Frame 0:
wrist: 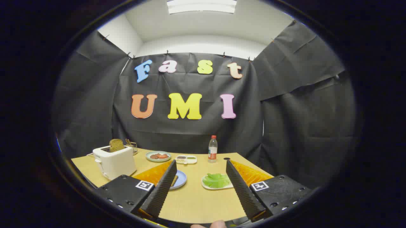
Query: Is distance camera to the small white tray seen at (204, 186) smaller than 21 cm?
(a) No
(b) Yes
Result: a
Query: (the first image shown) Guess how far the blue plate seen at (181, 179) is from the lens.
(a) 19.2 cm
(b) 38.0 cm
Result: b
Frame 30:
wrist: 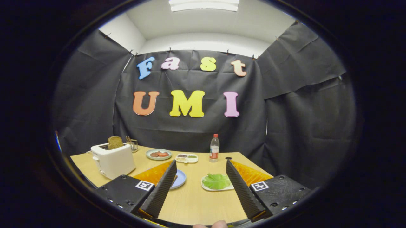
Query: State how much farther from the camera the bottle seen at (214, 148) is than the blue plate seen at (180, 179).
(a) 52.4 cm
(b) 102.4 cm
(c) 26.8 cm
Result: c
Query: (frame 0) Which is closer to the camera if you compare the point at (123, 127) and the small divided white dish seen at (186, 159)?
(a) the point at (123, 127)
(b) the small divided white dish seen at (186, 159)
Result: b
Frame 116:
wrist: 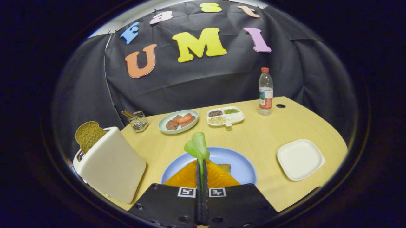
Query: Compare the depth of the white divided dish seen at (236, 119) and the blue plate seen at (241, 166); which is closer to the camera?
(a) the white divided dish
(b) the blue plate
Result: b
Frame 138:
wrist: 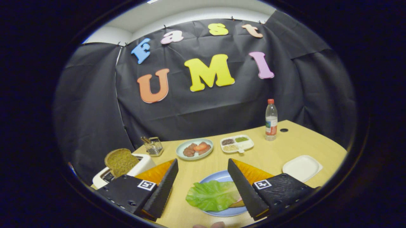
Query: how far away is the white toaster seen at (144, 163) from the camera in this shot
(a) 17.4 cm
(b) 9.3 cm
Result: a
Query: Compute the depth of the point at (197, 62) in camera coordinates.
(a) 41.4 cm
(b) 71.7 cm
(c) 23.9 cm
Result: b
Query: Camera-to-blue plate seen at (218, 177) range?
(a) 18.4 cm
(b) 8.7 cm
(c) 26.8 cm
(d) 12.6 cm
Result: c
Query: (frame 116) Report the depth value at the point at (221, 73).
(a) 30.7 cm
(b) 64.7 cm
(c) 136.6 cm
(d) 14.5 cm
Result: b
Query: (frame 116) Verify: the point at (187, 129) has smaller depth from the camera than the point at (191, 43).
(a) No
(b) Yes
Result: b
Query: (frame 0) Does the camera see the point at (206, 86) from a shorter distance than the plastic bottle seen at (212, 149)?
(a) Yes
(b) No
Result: b
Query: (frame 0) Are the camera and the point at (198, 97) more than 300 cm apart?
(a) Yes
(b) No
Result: b
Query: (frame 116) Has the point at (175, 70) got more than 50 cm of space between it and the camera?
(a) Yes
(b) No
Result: a
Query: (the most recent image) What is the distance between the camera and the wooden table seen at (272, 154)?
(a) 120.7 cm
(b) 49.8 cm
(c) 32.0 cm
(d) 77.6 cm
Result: c
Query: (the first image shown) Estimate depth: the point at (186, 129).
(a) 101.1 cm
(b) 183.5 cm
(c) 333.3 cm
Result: a
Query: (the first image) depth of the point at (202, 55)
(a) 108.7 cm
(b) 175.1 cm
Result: a
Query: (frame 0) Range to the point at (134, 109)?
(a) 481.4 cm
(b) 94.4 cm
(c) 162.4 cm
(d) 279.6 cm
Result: b
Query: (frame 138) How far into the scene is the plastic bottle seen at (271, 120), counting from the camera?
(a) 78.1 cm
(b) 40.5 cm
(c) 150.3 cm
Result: b
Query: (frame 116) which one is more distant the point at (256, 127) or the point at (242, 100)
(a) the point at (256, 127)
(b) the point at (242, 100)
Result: b
